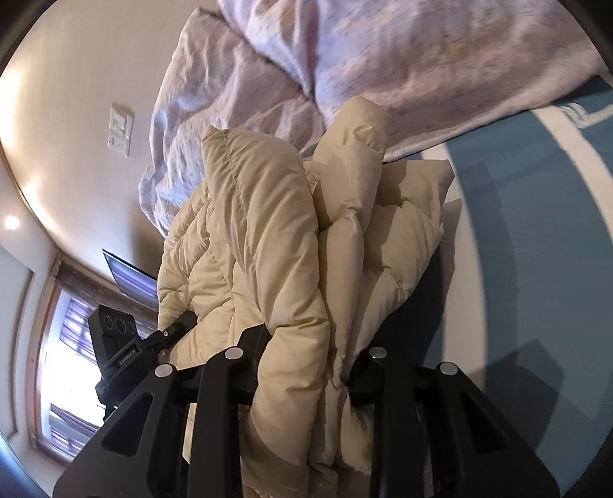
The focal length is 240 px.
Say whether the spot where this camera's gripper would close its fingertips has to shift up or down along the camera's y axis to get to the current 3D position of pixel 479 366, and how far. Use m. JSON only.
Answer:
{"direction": "down", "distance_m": 0.031}

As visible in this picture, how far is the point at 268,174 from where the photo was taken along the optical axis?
0.292 feet

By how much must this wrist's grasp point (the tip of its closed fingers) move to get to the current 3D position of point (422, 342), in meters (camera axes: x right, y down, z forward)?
(0.077, 0.026, 0.007)

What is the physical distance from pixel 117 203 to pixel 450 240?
1092 mm

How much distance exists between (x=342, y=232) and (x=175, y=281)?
201 millimetres

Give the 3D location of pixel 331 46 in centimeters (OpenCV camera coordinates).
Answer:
(2.5, -20.0, 16.9)

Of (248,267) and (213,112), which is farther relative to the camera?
(213,112)

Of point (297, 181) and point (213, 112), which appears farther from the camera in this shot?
point (213, 112)

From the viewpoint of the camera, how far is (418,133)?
0.20 meters

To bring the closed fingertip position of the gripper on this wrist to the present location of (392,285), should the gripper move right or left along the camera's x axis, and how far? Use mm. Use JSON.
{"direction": "right", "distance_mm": 38}

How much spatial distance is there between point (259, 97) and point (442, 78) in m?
0.23

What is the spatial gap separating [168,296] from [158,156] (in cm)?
33.9

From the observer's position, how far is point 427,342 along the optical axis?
0.13 metres

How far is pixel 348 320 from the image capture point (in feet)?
0.27

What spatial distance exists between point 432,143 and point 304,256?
20.9 centimetres

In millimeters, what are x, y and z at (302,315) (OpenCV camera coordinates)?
(-1, 22, 76)

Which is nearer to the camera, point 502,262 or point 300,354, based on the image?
point 300,354

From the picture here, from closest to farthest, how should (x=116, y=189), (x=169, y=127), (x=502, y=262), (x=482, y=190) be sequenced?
(x=502, y=262) → (x=482, y=190) → (x=169, y=127) → (x=116, y=189)

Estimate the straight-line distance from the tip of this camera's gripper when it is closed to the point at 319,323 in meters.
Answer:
0.05

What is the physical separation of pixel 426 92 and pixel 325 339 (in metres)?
0.22

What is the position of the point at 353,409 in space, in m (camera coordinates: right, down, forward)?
(0.018, 0.060, 0.072)

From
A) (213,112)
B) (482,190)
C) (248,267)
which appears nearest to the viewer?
(248,267)

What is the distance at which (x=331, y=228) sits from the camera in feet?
0.31

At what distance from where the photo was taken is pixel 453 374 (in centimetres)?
6.3

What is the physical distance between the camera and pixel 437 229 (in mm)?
119

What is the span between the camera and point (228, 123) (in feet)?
0.91

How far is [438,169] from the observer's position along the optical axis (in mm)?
124
